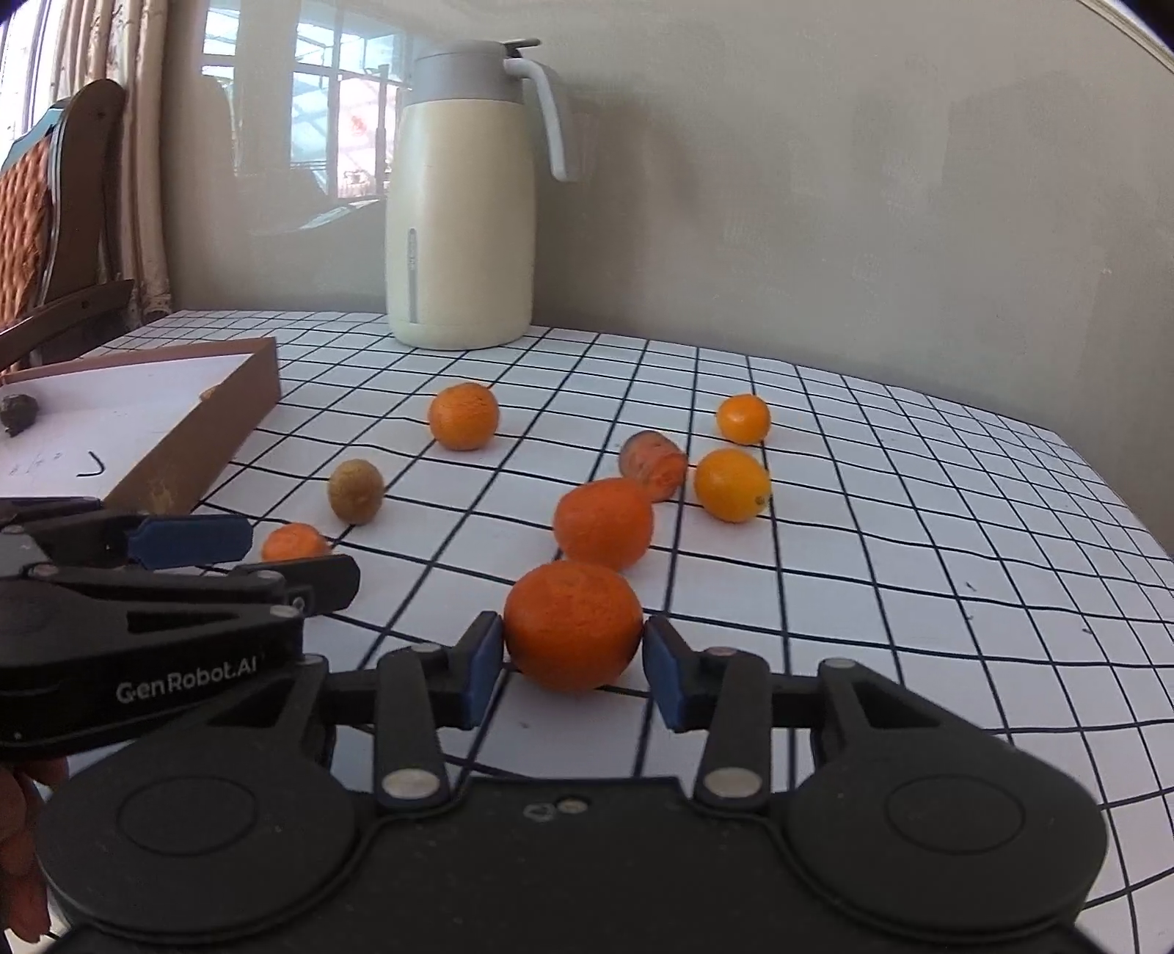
(1) If someone blew on the small brown fruit at [356, 485] from the side facing away from the middle of the photo, which way would it drift in the image, right or left?
Solution: Right.
(2) If this image had been mistakenly mirrored left-to-right, on which side of the small brown fruit at [356, 485] would the tangerine at [743, 415] appear, left or right?
Solution: Left.
(3) Sweeping your gaze down the frame from its upper edge, which would you notice first, the orange fruit at [572, 617] or the round orange at [462, 415]?
Solution: The round orange.
(4) Moving straight from the camera at a steady speed, which of the small brown fruit at [356, 485] or the orange fruit at [572, 617] would be reached sooner?
Solution: The orange fruit.
(5) Suppose the camera were aimed squarely at the round orange at [462, 415]. Which way, left or right, should it pan to center the tangerine at [743, 415]?
Solution: Right.
